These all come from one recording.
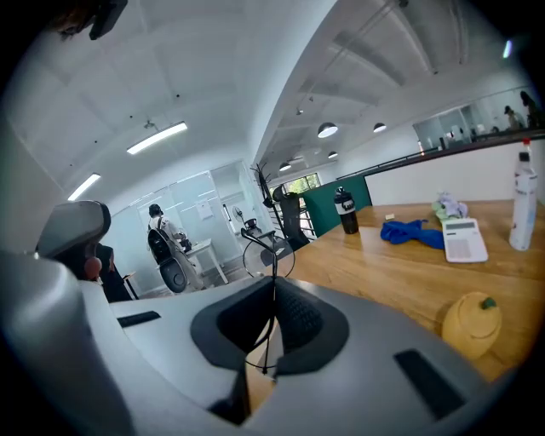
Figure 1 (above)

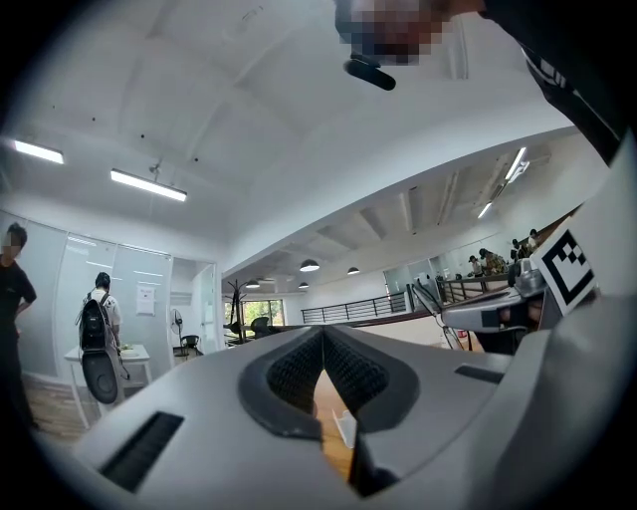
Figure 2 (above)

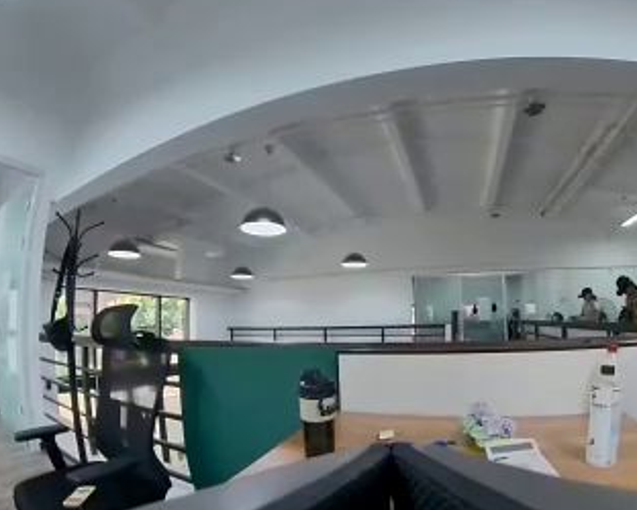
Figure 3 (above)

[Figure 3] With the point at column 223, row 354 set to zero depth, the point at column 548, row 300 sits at 300 cm.
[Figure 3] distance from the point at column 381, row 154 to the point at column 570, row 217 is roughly 354 cm
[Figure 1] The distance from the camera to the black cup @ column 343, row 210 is 50 cm.
